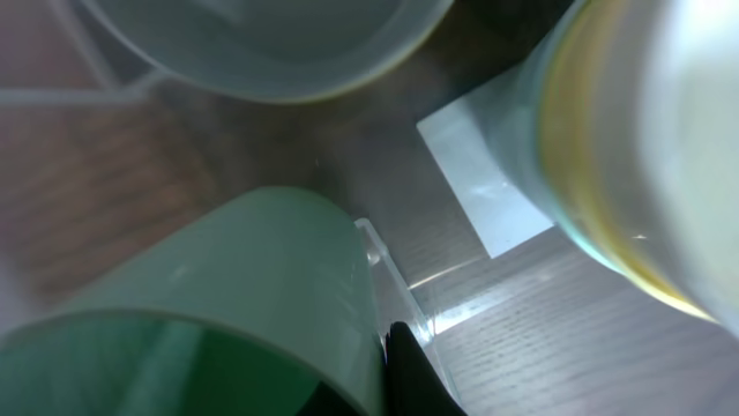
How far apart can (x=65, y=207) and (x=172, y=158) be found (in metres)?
0.064

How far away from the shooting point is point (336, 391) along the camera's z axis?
0.062 metres

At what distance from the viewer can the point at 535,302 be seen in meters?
0.180

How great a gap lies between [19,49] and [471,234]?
8.96 inches

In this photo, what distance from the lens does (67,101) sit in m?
0.176

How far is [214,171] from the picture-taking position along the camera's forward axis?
0.585ft

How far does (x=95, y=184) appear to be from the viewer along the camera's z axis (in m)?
0.183

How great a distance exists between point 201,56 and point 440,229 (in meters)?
0.133

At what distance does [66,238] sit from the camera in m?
0.189

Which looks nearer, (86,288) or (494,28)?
(494,28)

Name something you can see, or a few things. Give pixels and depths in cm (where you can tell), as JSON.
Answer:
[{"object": "grey bowl", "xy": [266, 46], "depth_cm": 16.3}, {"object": "green cup", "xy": [231, 312]}, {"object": "cream cup", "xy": [647, 150]}]

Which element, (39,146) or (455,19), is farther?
(39,146)

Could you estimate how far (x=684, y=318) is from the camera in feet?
0.584

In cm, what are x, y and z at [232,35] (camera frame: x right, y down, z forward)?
(-6.1, -7.6, 16.4)

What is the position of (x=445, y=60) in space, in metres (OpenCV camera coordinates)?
(0.032, -0.064, 0.162)

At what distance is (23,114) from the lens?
7.03 inches
